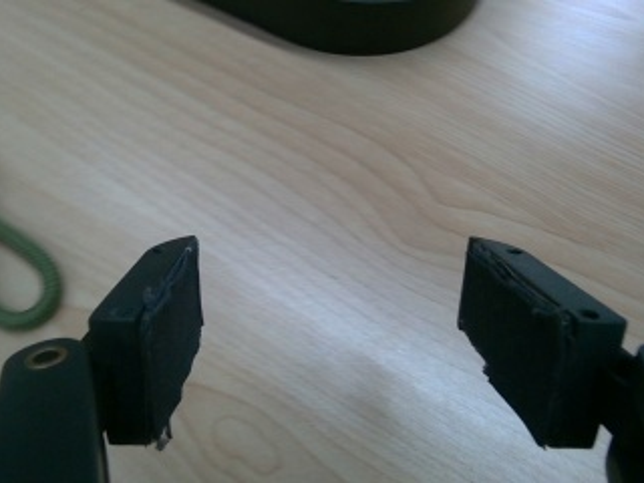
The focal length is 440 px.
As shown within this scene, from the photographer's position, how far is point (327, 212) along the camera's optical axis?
0.18 m

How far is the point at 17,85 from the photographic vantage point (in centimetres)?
20.3

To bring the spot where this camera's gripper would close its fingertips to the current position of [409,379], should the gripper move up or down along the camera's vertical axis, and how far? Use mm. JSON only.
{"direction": "down", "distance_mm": 42}

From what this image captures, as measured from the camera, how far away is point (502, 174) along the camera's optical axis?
0.19 m

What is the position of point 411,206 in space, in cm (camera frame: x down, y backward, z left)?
(-1.5, -18.5, -3.7)

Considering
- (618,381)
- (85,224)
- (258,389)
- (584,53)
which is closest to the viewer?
(618,381)

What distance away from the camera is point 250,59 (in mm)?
217

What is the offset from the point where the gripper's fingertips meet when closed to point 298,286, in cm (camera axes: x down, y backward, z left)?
(1.1, -5.5, 1.0)

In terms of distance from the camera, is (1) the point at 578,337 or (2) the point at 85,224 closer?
(1) the point at 578,337

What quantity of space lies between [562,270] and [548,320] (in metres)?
0.12

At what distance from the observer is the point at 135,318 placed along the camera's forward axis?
6.4 cm

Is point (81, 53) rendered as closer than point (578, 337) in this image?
No

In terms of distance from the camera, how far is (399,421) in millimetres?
149

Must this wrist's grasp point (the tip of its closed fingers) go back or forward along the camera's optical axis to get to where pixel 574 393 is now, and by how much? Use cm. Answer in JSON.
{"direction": "back", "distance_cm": 4.0}

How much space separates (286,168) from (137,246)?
0.231ft

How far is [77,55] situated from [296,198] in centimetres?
14.0

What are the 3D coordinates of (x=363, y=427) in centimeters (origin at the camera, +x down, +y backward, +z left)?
(6.3, -14.8, -1.4)

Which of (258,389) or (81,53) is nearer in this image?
(258,389)

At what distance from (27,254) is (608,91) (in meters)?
0.27

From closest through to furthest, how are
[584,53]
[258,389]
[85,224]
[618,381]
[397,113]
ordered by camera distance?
1. [618,381]
2. [258,389]
3. [85,224]
4. [397,113]
5. [584,53]

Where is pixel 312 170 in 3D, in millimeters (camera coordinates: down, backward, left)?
(-31, -191, 4)

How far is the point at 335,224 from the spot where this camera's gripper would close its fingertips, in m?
0.07

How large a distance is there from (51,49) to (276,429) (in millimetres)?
215

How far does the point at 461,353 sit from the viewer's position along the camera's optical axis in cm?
16.0

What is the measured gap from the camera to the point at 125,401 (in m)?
0.07

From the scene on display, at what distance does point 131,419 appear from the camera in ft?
0.21

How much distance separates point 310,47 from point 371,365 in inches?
6.19
